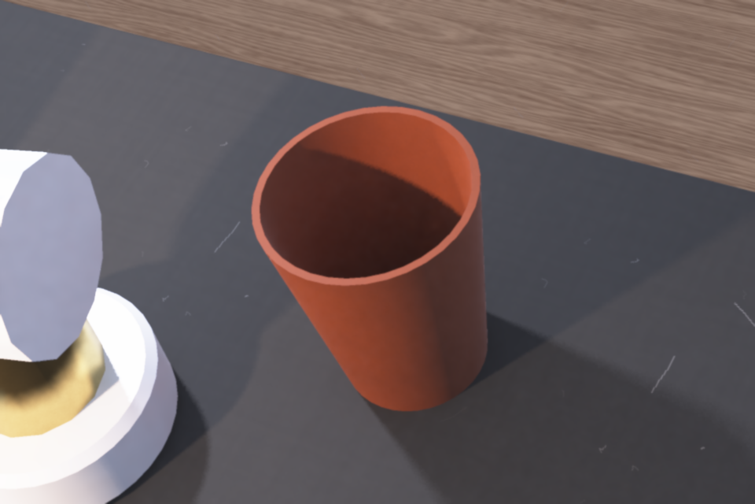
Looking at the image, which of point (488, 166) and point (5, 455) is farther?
point (488, 166)

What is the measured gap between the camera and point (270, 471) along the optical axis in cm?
64.1

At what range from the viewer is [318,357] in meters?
0.67

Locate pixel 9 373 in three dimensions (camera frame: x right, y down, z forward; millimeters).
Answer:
(-138, 46, 601)

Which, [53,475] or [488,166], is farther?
[488,166]

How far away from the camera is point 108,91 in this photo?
31.61 inches

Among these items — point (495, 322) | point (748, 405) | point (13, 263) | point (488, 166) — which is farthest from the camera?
point (488, 166)

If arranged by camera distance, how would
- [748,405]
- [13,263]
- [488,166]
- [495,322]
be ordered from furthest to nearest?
[488,166]
[495,322]
[748,405]
[13,263]

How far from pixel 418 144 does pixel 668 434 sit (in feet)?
0.48

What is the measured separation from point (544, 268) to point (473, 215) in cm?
11.3

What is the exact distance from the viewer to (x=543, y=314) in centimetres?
66.1

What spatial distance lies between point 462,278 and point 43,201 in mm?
154

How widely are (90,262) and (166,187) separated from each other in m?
0.16

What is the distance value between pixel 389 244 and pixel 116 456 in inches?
5.49

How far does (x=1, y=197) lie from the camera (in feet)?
1.79

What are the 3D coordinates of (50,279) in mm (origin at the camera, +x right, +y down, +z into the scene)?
(-117, 10, 574)

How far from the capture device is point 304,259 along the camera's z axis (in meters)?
0.63

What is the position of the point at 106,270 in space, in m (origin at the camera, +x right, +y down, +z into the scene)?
(-0.123, 0.008, 0.727)

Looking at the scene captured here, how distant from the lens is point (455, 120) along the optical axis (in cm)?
74.1

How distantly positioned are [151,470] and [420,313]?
5.70 inches

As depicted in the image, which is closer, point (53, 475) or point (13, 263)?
point (13, 263)

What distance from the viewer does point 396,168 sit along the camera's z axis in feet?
2.06

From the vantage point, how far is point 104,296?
67.0 cm
